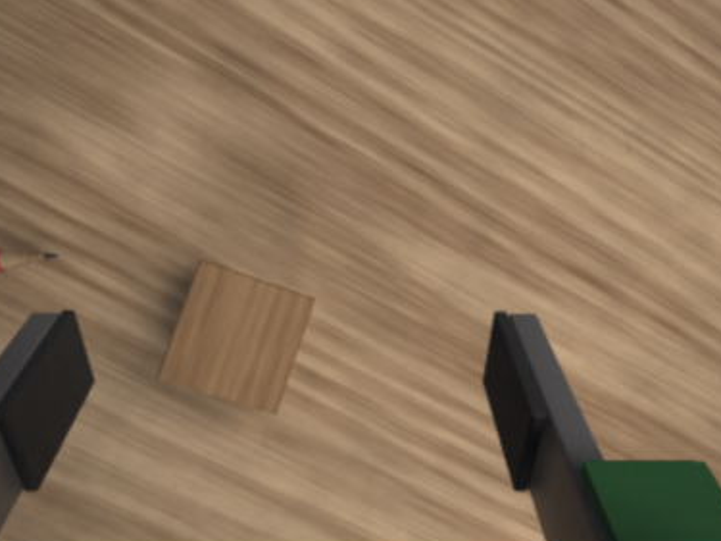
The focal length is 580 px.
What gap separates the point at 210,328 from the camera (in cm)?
22.4

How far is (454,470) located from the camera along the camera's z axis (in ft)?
0.964

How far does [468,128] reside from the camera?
30.3 centimetres

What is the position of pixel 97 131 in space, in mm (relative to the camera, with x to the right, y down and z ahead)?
(-121, -64, 263)

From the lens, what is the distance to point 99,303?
0.261 metres

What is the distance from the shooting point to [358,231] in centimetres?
28.8

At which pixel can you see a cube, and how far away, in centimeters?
(237,337), 22.6 centimeters

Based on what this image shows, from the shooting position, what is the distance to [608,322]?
316 millimetres

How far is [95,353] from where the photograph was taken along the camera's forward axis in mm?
259

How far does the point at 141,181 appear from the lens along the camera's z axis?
0.875ft
